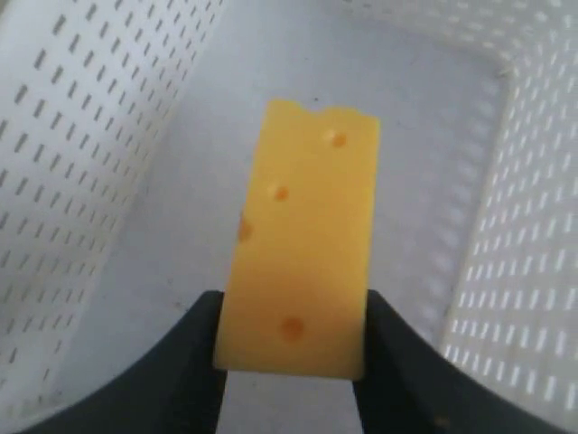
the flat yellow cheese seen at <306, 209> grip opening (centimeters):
3.1
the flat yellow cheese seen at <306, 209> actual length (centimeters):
6.6
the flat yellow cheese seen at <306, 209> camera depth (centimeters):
10.8
